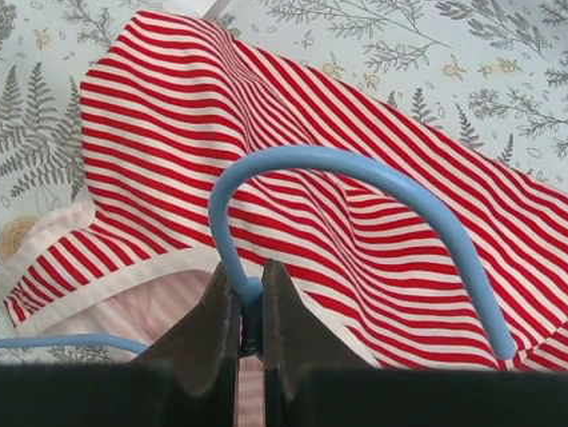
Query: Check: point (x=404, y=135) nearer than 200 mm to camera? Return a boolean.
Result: false
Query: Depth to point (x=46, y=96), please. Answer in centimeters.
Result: about 38.5 cm
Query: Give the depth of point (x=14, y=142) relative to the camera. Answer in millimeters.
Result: about 378 mm
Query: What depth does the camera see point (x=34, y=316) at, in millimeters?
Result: about 332 mm
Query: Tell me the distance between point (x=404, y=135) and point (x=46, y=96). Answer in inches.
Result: about 10.4 in
